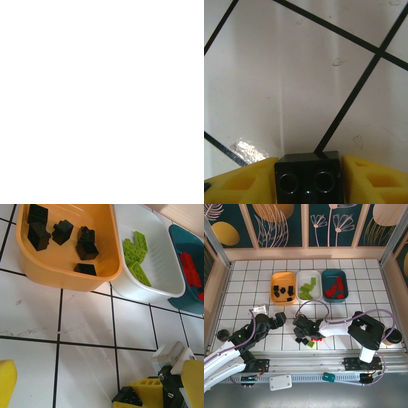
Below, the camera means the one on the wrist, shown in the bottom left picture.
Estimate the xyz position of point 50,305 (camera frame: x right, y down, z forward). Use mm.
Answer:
(-80, -1, 260)

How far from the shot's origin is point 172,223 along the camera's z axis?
63.4 centimetres

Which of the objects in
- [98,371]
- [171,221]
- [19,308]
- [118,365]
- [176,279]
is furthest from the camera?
[171,221]

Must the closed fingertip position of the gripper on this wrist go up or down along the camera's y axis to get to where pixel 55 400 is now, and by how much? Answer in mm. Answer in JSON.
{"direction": "down", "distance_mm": 86}

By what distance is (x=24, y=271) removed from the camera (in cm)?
24.8

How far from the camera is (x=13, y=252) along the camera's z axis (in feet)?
0.862

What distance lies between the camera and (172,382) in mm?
162

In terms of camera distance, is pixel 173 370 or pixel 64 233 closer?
pixel 173 370

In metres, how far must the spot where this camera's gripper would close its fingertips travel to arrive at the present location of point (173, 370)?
0.100

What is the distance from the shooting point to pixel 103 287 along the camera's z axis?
0.330 metres

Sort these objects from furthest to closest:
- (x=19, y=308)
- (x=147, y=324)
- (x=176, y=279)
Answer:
(x=176, y=279) → (x=147, y=324) → (x=19, y=308)

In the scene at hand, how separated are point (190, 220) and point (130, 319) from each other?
22.07 inches

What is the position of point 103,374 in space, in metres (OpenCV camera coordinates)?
(0.003, 0.105, 0.257)

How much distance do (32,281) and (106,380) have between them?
0.631 feet

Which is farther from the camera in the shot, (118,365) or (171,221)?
(171,221)

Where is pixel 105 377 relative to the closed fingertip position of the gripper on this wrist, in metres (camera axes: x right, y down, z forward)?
(0.007, 0.074, 0.163)

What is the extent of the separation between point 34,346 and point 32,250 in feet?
0.524

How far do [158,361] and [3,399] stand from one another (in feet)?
0.464

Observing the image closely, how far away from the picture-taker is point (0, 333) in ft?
0.685

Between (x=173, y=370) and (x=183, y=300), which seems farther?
(x=183, y=300)

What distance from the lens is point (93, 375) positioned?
0.248m

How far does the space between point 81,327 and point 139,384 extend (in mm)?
123

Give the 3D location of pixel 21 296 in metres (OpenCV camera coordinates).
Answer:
(-0.118, -0.015, 0.242)

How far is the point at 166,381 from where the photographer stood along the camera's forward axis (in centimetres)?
16.6

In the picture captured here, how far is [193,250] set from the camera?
0.528 meters

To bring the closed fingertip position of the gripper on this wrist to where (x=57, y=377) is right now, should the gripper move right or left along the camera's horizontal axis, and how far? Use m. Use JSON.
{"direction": "left", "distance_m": 0.058}

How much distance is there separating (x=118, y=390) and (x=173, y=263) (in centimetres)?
29.6
